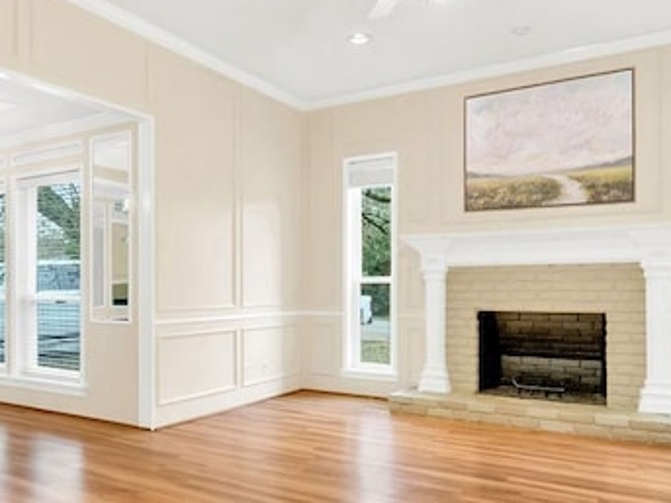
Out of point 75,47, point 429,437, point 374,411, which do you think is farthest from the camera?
point 374,411

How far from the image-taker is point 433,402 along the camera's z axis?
5606 mm

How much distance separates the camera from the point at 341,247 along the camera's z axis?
21.9 feet

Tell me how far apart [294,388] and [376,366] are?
884 millimetres

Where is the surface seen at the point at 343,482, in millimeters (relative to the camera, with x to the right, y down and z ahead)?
(38, 1334, 3654)

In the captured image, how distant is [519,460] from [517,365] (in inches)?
77.1

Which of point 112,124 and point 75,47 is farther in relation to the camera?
point 112,124

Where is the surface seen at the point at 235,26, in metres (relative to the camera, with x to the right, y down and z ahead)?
(-0.76, -1.66, 4.82)

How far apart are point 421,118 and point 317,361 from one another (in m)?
2.62

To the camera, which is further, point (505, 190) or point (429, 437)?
point (505, 190)

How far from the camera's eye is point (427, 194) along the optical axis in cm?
629

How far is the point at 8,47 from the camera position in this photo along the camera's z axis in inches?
141

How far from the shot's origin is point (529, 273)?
5.88 m

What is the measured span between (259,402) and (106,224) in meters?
2.21

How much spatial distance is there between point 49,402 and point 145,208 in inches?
82.9

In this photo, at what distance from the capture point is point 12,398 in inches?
223

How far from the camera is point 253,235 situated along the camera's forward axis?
608cm

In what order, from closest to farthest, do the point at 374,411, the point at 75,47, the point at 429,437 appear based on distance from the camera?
1. the point at 75,47
2. the point at 429,437
3. the point at 374,411

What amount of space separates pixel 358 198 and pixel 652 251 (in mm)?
2656

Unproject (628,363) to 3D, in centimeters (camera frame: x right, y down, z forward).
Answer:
(230, 91, 551)

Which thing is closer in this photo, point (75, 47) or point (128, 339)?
point (75, 47)

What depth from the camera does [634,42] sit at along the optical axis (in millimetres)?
5547

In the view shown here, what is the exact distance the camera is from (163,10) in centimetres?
445
